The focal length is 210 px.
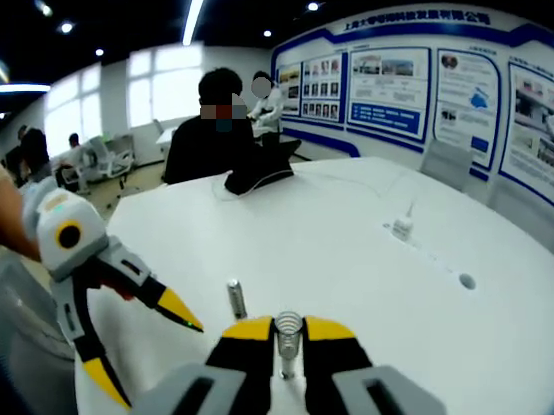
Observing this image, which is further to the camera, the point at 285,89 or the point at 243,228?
the point at 285,89

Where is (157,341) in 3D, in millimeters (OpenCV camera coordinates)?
(-142, 152, 179)

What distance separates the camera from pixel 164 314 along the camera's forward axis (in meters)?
0.150

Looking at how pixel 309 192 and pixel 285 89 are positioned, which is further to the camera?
pixel 285 89

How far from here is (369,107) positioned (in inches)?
86.00

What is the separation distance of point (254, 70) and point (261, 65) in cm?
21.7

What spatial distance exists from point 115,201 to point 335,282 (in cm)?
336.3

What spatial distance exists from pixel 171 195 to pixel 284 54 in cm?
434.1

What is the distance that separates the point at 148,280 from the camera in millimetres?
158

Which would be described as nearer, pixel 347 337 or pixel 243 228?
pixel 347 337

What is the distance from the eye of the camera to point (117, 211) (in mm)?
471

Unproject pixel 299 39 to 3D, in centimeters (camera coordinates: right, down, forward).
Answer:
(35.6, -313.6, 298.0)

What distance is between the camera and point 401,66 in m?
1.585

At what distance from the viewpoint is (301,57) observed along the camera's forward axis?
3.081m

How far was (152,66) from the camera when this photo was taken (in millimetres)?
3085

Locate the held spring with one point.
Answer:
(286, 336)

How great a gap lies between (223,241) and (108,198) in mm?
3476

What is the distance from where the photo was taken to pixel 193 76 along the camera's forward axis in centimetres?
360.1
